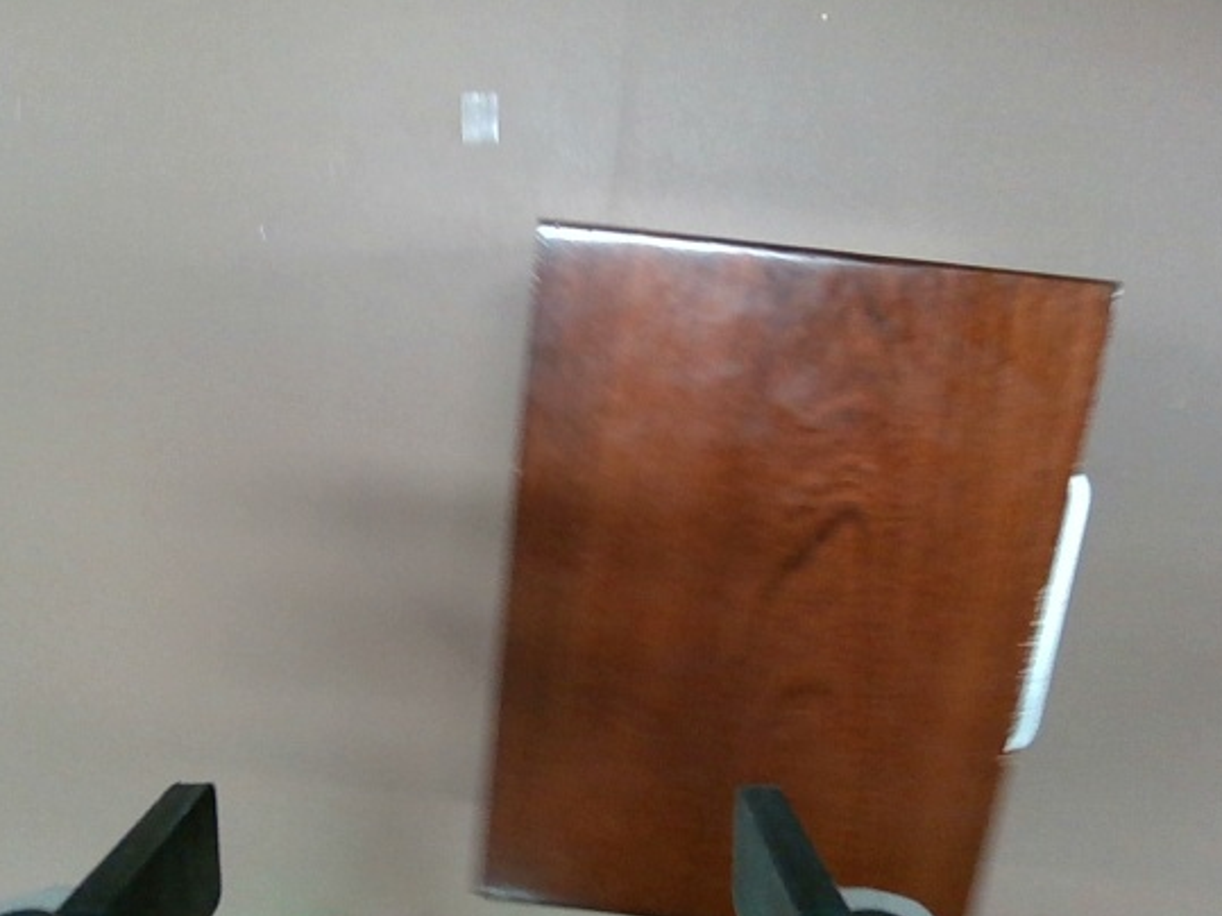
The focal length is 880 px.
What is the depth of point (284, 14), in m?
0.570
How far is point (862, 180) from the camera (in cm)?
57.2
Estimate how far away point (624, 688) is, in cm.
42.7
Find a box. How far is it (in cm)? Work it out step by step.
Position in the image: (799, 577)
Edges: (511, 560), (1036, 616)
Size in the image = sqrt((1036 - 511)^2 + (616 - 560)^2) = 528 px
Actual size: about 24.8 cm
Distance = focal length * actual size / size in the image = 880 * 24.8 / 528 = 41.3 cm
